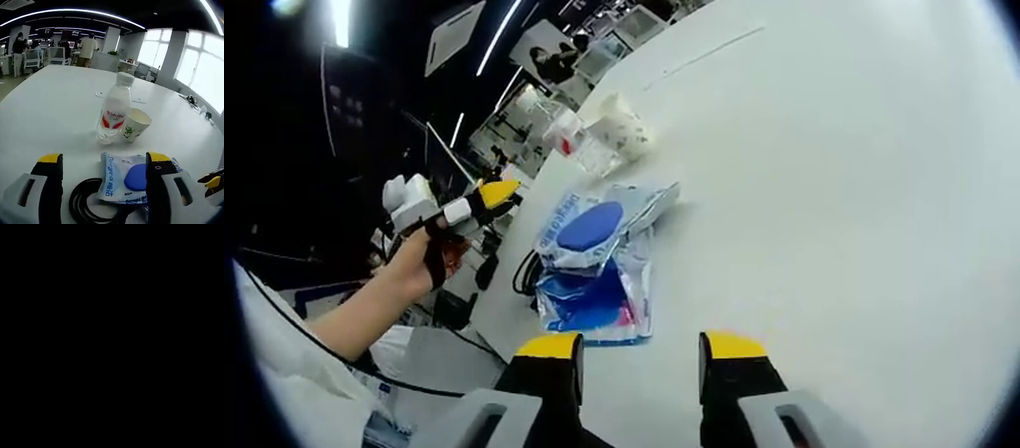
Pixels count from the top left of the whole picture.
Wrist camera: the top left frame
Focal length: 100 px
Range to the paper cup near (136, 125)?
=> 230 millimetres
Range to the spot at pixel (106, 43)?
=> 4587 millimetres
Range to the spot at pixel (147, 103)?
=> 547 millimetres
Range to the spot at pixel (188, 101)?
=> 1178 millimetres
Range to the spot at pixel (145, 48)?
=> 3499 millimetres
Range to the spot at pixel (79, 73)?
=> 683 millimetres
